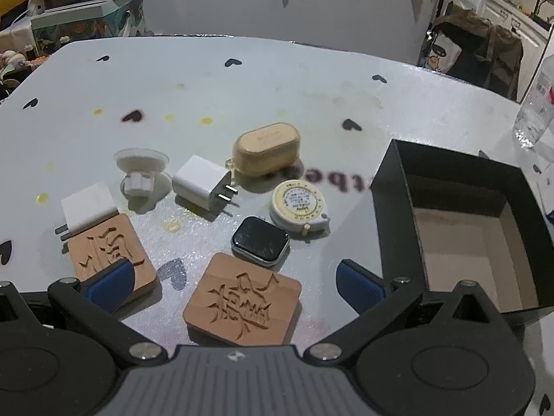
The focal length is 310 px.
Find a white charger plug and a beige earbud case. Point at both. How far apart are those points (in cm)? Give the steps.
White charger plug: at (201, 187), depth ~ 27.6 cm
Beige earbud case: at (267, 150), depth ~ 29.2 cm
Offset in the image plane ~ 7.1 cm
Depth offset = 29.2 - 27.6 = 1.6 cm
Distance = sqrt(offset in the image plane**2 + depth offset**2) = sqrt(7.1**2 + 1.6**2) = 7.3 cm
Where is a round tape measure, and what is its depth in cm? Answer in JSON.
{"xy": [298, 205], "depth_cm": 27.4}
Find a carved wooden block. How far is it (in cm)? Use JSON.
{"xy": [242, 299], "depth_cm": 21.5}
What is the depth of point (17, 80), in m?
0.754
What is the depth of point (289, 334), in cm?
21.7
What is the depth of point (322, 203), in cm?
27.8
